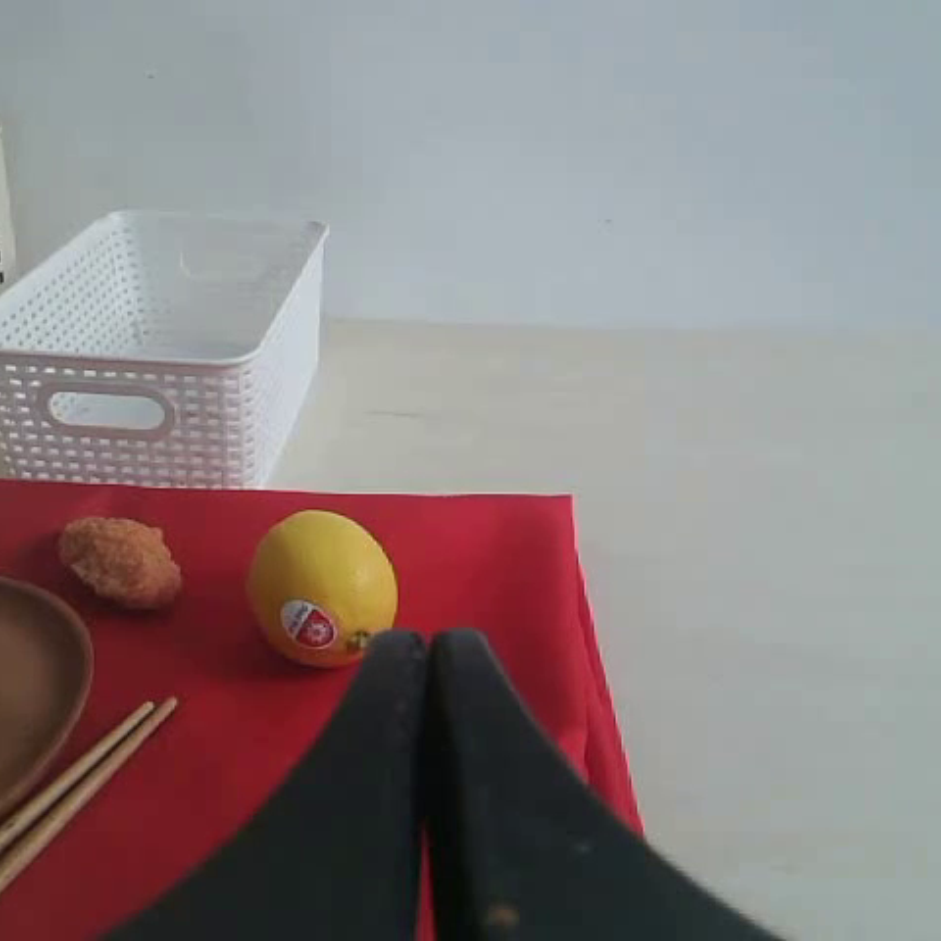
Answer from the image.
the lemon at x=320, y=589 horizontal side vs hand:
Left
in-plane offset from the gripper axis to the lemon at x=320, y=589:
Left 3.7 centimeters, then down 10.9 centimeters
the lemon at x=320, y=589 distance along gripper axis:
21.9 centimeters
